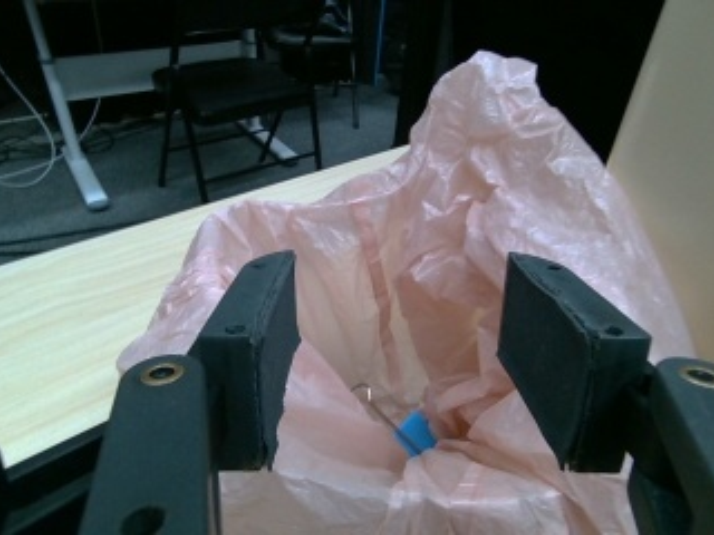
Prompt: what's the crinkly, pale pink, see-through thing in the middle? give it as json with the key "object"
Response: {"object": "plastic bag"}

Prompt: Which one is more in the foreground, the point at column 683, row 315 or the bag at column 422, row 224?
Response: point at column 683, row 315

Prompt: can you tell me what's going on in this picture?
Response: a black two-fingered gripper is held over an open pink plastic bag on a light wood table, with something blue inside the bag and a black chair in the background.

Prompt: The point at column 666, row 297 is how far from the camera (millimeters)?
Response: 154

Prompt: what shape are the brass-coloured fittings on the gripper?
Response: round, like little rings

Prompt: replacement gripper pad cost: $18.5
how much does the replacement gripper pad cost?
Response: the replacement gripper pad costs $18.5.

